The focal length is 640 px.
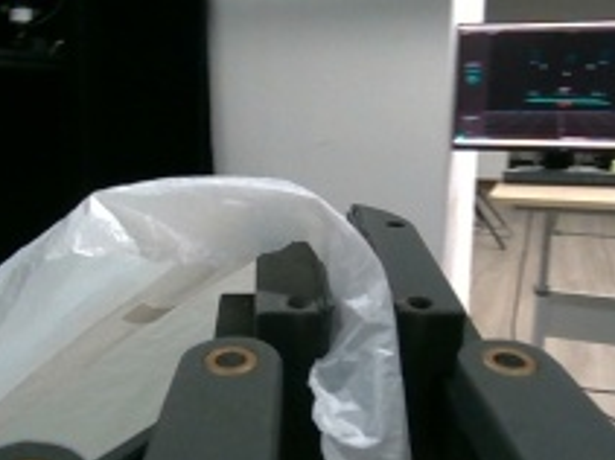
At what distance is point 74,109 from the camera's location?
151.0 centimetres

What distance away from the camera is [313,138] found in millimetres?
1913

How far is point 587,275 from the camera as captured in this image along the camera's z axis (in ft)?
11.264

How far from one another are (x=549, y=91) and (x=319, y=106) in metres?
0.645

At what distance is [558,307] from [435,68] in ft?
2.536

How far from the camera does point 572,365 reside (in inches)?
91.04

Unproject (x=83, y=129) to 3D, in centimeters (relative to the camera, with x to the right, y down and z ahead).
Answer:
(-55.1, -24.7, 152.4)

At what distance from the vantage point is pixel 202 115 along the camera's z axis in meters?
1.571

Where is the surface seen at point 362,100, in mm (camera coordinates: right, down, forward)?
(158, -376, 1844)

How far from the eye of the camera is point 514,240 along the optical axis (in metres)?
4.130

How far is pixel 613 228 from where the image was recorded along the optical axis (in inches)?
177.59

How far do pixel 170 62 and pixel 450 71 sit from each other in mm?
762

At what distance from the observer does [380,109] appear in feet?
6.016

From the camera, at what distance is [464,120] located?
6.055 ft

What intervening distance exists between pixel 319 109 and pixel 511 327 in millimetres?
1325

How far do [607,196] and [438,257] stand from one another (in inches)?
19.53

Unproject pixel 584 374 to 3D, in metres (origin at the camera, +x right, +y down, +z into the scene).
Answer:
(0.955, 0.499, 2.244)

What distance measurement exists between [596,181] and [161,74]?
1.142 m
